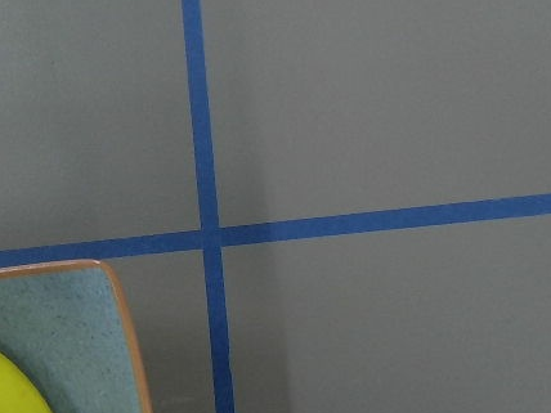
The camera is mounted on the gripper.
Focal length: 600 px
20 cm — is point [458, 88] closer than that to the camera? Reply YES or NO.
NO.
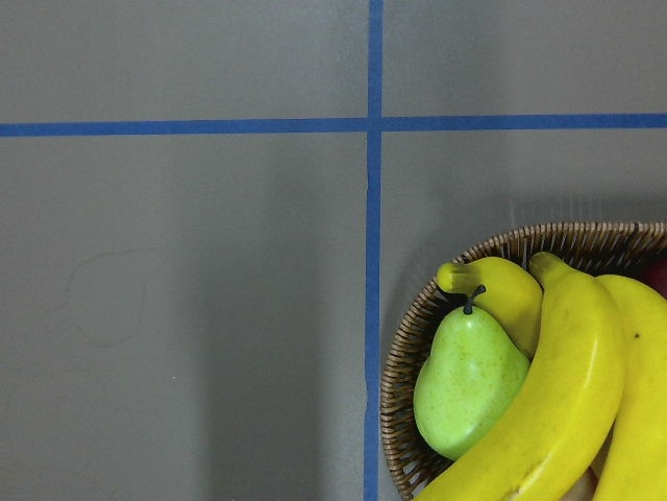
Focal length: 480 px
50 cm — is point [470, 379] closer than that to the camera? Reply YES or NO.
YES.
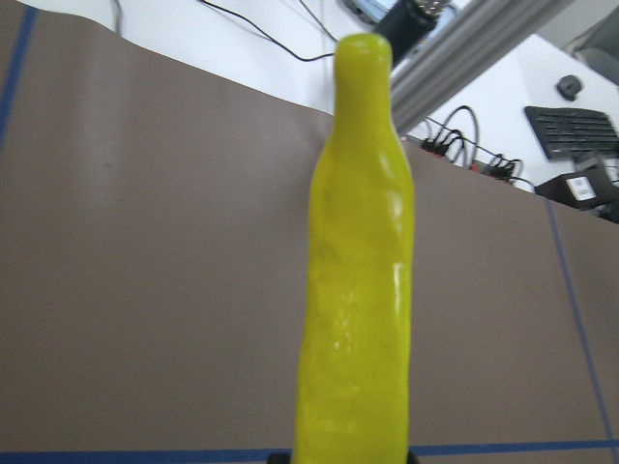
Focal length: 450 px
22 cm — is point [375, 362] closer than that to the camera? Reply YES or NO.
YES.
